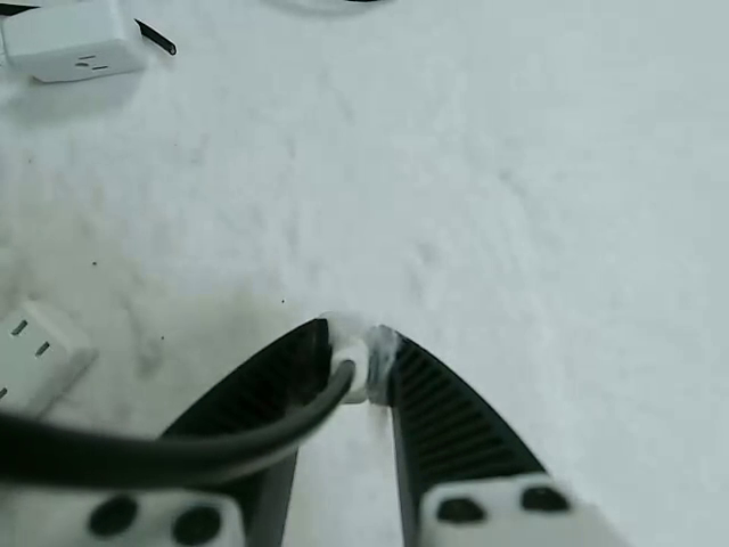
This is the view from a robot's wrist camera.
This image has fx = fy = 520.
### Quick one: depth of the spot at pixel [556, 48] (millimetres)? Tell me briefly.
The spot at pixel [556, 48] is at a depth of 228 mm.

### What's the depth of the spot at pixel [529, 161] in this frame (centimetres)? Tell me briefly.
Measured from the camera, the spot at pixel [529, 161] is 21.6 cm away.

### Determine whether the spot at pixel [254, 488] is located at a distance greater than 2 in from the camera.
Yes.

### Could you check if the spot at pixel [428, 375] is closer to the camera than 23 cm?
Yes.

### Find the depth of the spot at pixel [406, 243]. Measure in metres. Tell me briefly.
The z-distance from the camera to the spot at pixel [406, 243] is 0.212 m.

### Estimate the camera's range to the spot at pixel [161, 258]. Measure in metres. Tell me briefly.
In this image, the depth of the spot at pixel [161, 258] is roughly 0.218 m.

